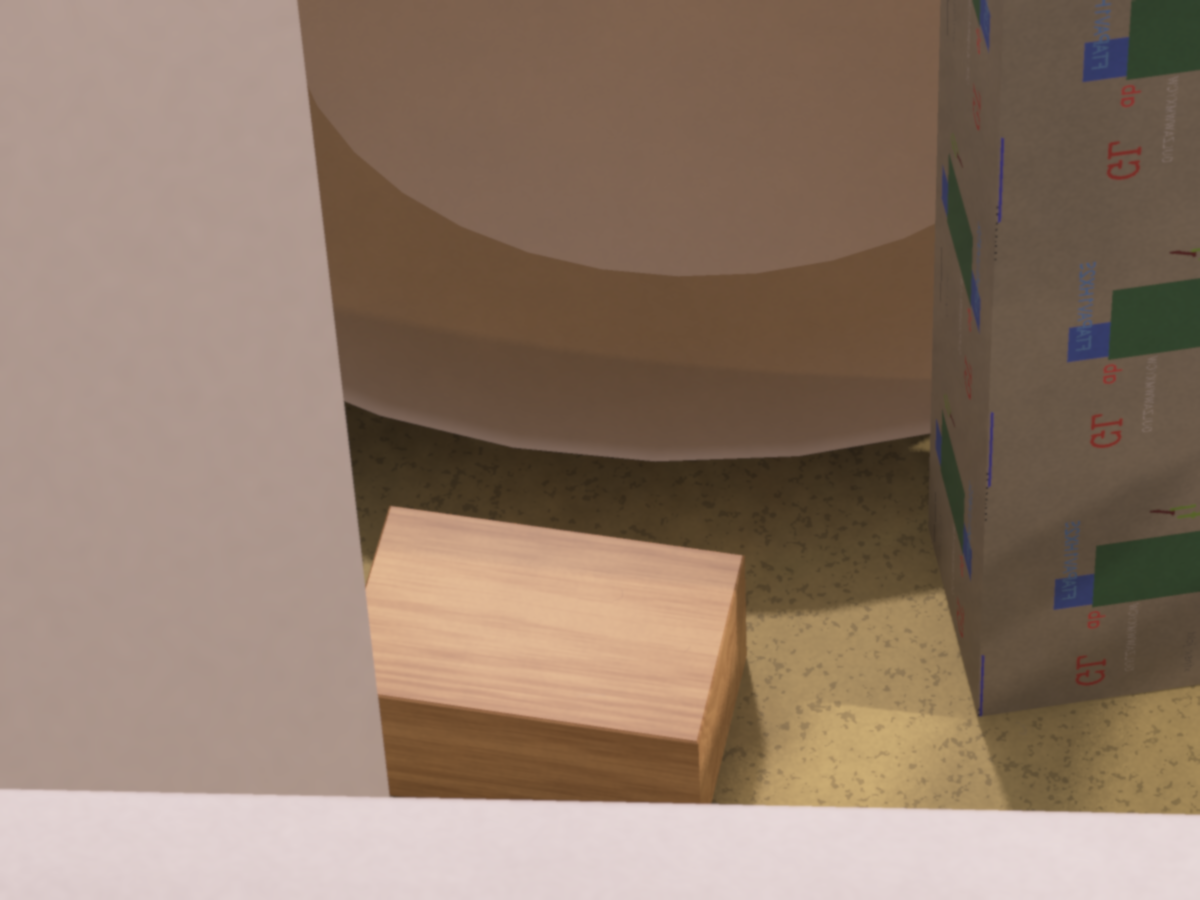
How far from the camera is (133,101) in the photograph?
49.7 cm

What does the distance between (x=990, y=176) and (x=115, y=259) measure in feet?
0.603

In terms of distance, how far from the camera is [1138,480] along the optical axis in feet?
2.324

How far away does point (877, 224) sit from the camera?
2.650ft

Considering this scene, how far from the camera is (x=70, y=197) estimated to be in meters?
0.497

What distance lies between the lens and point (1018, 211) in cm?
66.1

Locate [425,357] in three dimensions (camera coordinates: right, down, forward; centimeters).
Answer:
(-2.8, -1.5, 77.6)

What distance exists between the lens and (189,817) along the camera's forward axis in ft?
1.138

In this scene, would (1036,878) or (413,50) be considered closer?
(1036,878)

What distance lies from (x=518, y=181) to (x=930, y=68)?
0.241 feet

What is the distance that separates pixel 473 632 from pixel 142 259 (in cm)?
22.2

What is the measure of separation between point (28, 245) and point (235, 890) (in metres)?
0.169

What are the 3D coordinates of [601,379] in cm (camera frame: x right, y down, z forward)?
(0.0, -1.1, 77.4)

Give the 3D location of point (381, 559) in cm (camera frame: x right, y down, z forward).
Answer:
(-3.3, 1.6, 73.8)

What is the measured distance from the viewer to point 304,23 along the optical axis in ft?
2.765

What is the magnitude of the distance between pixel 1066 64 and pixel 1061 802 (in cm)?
14.0

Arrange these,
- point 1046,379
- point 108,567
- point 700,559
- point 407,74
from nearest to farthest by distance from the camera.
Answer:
point 108,567 → point 1046,379 → point 700,559 → point 407,74

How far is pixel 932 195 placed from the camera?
31.94 inches

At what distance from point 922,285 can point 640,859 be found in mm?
454

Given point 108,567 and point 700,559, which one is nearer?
point 108,567

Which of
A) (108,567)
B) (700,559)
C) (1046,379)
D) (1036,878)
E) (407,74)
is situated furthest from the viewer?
(407,74)

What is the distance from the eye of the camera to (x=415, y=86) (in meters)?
0.832
